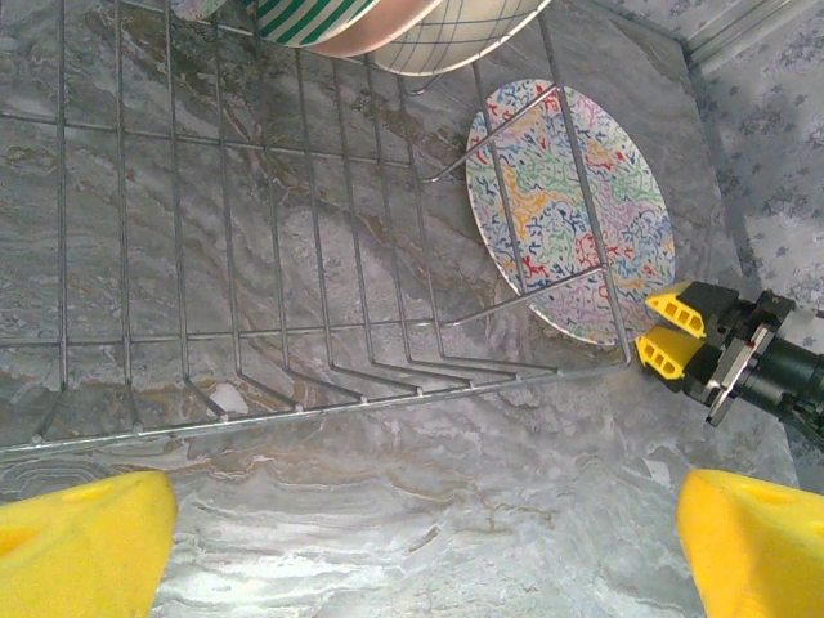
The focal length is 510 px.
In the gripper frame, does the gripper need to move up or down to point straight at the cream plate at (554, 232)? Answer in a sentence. In the tool frame, the vertical direction toward the cream plate at (554, 232) is down.
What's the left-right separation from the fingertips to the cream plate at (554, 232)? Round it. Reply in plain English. 0.11 m to the right to line up with the cream plate at (554, 232).
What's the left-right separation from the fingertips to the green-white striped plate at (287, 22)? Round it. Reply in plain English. 0.08 m to the left to line up with the green-white striped plate at (287, 22).
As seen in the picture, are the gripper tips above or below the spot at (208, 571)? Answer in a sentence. In the picture, the gripper tips are above the spot at (208, 571).
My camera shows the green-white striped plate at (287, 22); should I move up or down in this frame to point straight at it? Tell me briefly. Up.
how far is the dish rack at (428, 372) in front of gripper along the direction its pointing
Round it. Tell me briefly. 0.22 m forward.
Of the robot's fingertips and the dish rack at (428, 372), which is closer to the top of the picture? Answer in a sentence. The dish rack at (428, 372) is closer to the top edge than the robot's fingertips.
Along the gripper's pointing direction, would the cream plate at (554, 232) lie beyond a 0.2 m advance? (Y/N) Y
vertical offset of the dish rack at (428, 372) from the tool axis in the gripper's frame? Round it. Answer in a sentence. The up/down offset of the dish rack at (428, 372) from the tool axis, in the tool frame, is 0.11 m down.
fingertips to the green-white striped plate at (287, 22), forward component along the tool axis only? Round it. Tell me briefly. The green-white striped plate at (287, 22): 0.27 m.
